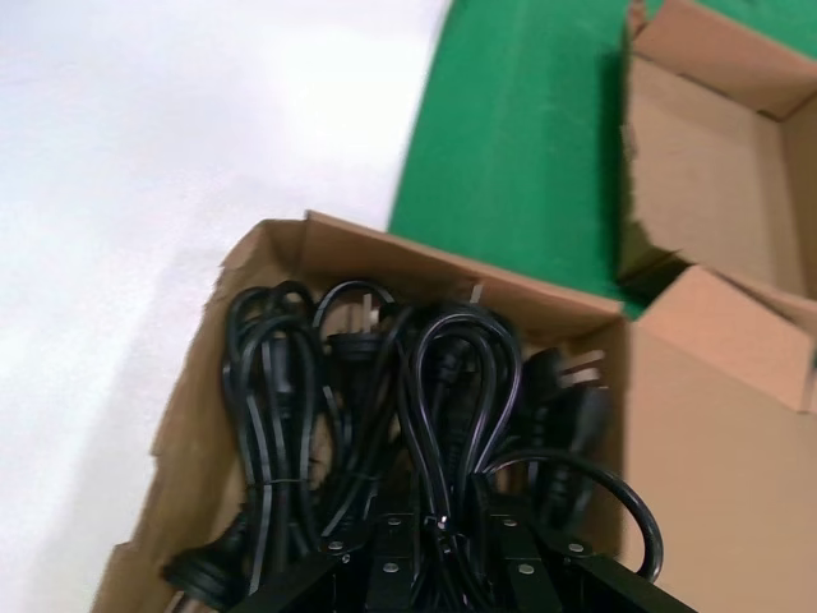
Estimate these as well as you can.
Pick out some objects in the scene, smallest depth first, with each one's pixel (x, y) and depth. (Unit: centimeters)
- brown cardboard box: [195, 491], 22.0 cm
- brown cardboard box: [719, 220], 40.3 cm

